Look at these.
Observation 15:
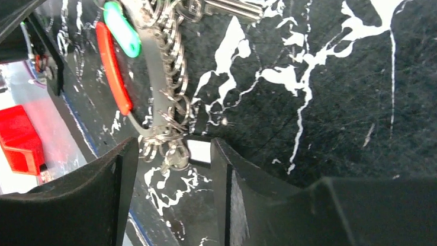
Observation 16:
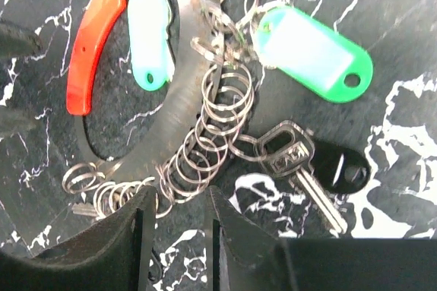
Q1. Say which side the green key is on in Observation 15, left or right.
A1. Left.

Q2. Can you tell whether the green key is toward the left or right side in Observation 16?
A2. Right.

